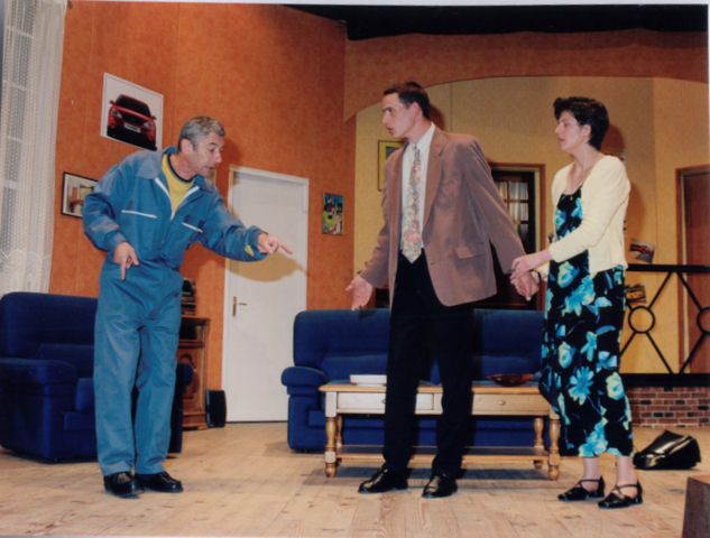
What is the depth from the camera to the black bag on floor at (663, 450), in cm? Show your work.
Edge pixels: (633, 456), (701, 455)
True size across the line of sight ≈ 35.4 cm
Size in the image = √((701 - 633)² + (456 - 455)²) = 68 px
Focal length ≈ 710 px
Depth = focal length · true size / size in the image = 710 · 35.4 / 68 = 369.6 cm
